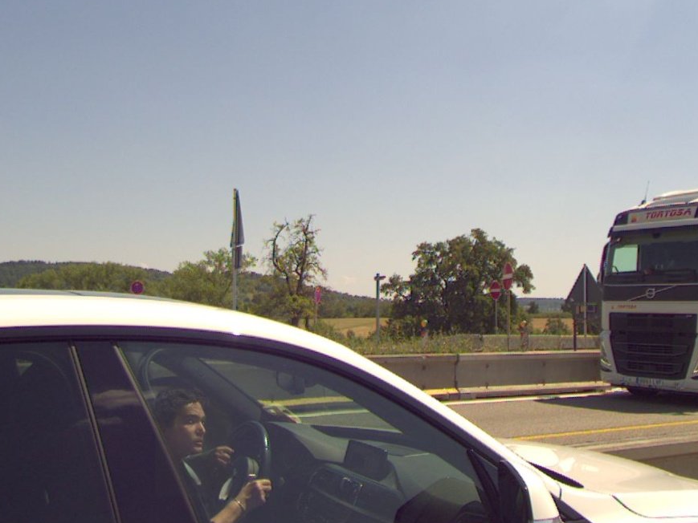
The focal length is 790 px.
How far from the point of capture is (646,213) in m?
15.4

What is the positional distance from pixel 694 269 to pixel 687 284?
0.26m

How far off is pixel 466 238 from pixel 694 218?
61324mm

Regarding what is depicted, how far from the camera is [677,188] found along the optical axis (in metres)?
16.3

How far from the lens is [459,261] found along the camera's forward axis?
72872mm

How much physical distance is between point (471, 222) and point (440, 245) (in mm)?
4756

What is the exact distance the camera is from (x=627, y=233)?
1555 cm

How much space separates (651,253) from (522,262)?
6148cm

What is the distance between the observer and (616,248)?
16.3 meters

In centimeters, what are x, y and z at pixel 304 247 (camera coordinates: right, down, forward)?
(-328, -90, 5740)

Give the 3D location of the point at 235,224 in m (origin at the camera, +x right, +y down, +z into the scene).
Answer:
(-2.19, -0.68, 15.01)

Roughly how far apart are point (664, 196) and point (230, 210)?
8.35m

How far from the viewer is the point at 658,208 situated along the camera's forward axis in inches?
602

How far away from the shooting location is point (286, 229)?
57581 millimetres

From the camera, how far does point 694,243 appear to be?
16666 millimetres

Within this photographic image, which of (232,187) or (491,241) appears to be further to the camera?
(491,241)

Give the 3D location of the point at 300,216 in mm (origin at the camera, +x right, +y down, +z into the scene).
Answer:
(-3577, -3031, 57492)

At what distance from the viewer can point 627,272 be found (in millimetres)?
15484

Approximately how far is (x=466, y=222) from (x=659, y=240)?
58.4 m
